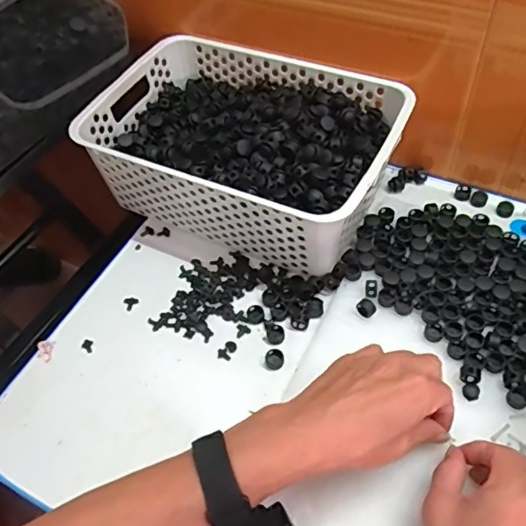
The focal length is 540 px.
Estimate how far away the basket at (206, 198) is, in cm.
58.4
